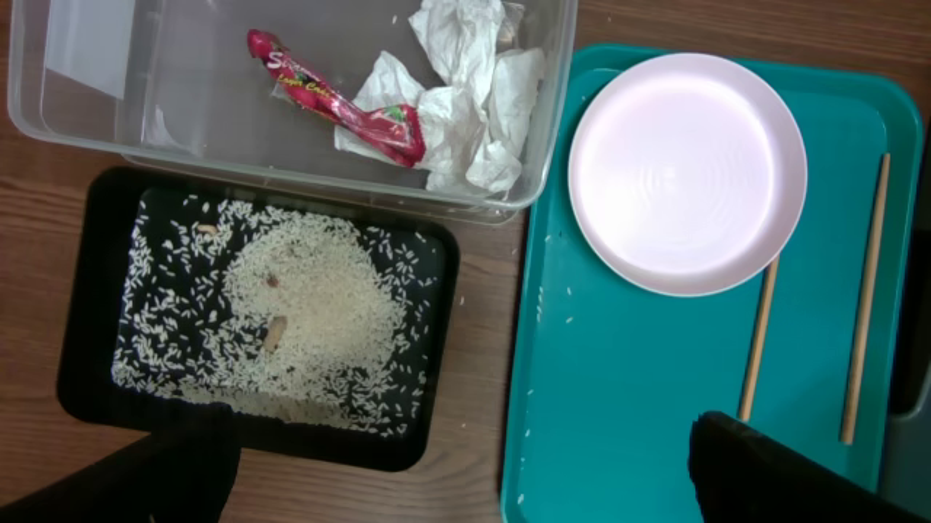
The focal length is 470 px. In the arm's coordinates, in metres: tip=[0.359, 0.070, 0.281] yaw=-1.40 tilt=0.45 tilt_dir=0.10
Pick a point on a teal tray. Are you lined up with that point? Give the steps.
Teal tray: at (621, 371)
Spot straight below the gripper: (453, 302)
Offset right in the image: about 0.139 m
Offset up in the image: about -0.054 m
Image right, in the arm's axes = (cos(yaw), sin(yaw)) = (cos(-1.40), sin(-1.40)) = (0.170, -0.985)
Image up, in the arm's axes = (-sin(yaw), cos(yaw)) = (0.985, 0.170)
Move = offset right * image right + offset up * image up = 0.139 * (0.170, -0.985) + (-0.054) * (0.985, 0.170) = (-0.030, -0.146) m
Target = tip + move = (0.359, 0.070) + (-0.030, -0.146) = (0.329, -0.076) m
Length of the move = sqrt((-0.030)^2 + (-0.146)^2) = 0.149 m
Lined up (within 0.02 m)? 0.149 >= 0.02, so no
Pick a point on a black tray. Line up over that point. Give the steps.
Black tray: at (98, 401)
Spot straight below the gripper: (453, 302)
Offset right in the image: about -0.280 m
Offset up in the image: about -0.082 m
Image right, in the arm's axes = (cos(yaw), sin(yaw)) = (cos(-1.40), sin(-1.40)) = (0.170, -0.985)
Image up, in the arm's axes = (-sin(yaw), cos(yaw)) = (0.985, 0.170)
Move = offset right * image right + offset up * image up = -0.280 * (0.170, -0.985) + (-0.082) * (0.985, 0.170) = (-0.128, 0.262) m
Target = tip + move = (0.359, 0.070) + (-0.128, 0.262) = (0.231, 0.332) m
Length of the move = sqrt((-0.128)^2 + 0.262^2) = 0.292 m
Lined up before moving (within 0.02 m)? 0.292 >= 0.02, so no
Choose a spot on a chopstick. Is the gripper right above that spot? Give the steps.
Chopstick: at (867, 285)
Spot straight below the gripper: (453, 302)
Offset right in the image: about 0.342 m
Offset up in the image: about 0.018 m
Image right, in the arm's axes = (cos(yaw), sin(yaw)) = (cos(-1.40), sin(-1.40)) = (0.170, -0.985)
Image up, in the arm's axes = (-sin(yaw), cos(yaw)) = (0.985, 0.170)
Move = offset right * image right + offset up * image up = 0.342 * (0.170, -0.985) + 0.018 * (0.985, 0.170) = (0.076, -0.334) m
Target = tip + move = (0.359, 0.070) + (0.076, -0.334) = (0.435, -0.264) m
Length of the move = sqrt(0.076^2 + (-0.334)^2) = 0.343 m
Lined up (within 0.02 m)? 0.343 >= 0.02, so no
